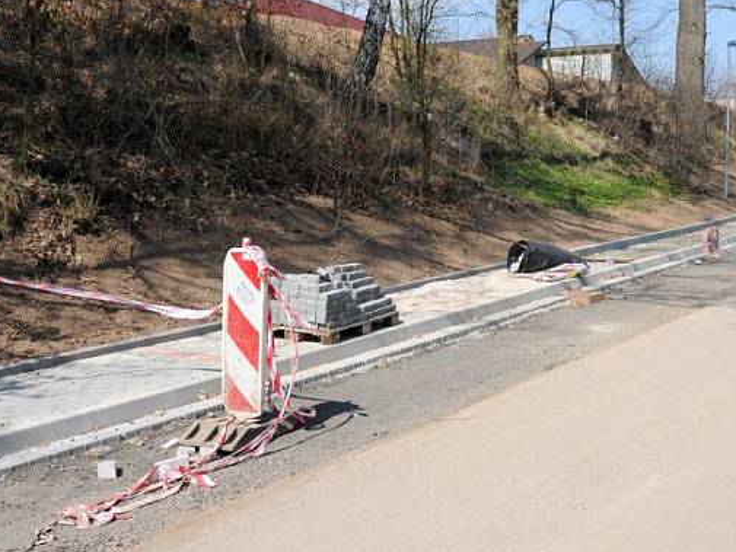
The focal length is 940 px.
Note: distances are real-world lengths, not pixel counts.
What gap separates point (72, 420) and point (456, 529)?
10.3 feet

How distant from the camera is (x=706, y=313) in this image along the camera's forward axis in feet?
36.6

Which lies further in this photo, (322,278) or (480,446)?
(322,278)

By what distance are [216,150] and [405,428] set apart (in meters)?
8.58

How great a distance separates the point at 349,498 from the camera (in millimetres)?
5279

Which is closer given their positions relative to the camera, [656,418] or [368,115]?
[656,418]

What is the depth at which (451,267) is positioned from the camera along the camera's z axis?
14.7 meters

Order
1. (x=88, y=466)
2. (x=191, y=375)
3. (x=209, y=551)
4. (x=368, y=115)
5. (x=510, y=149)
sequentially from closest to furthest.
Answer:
(x=209, y=551), (x=88, y=466), (x=191, y=375), (x=368, y=115), (x=510, y=149)

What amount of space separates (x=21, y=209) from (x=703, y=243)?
44.9 feet

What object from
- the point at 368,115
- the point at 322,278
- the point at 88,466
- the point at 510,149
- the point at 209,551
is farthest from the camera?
the point at 510,149

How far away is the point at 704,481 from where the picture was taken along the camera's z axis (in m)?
5.32

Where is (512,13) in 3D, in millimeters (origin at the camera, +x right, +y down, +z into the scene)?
(3756, -6840, 24206)

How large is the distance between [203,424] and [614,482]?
2.76 meters

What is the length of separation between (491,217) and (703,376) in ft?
33.6

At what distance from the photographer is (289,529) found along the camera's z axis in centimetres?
488

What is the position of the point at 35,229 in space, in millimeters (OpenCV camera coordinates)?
(-3649, -520, 10678)

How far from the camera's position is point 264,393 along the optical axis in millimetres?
6584

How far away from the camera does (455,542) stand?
4.60 metres

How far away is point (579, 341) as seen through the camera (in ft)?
31.9

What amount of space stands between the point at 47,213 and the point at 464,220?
8.22 meters

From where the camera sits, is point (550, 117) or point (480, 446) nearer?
point (480, 446)

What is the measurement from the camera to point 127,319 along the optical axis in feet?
32.1

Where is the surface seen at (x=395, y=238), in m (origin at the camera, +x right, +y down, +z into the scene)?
(0.44, -0.60, 14.95)
